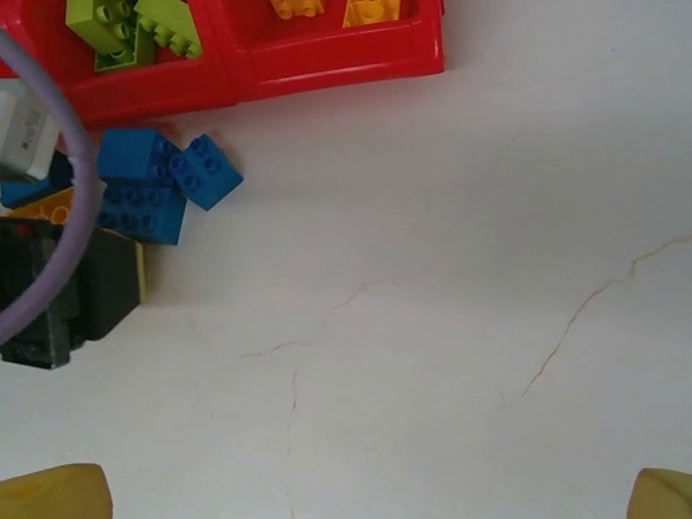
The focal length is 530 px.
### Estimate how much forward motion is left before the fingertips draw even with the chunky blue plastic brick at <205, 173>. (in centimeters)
24.5 centimeters

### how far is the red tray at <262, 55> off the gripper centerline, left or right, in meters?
left 0.059 meters

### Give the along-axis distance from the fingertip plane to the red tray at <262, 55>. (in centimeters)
25.2 centimeters

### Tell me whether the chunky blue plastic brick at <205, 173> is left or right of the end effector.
left

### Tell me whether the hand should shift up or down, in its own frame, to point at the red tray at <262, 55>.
up

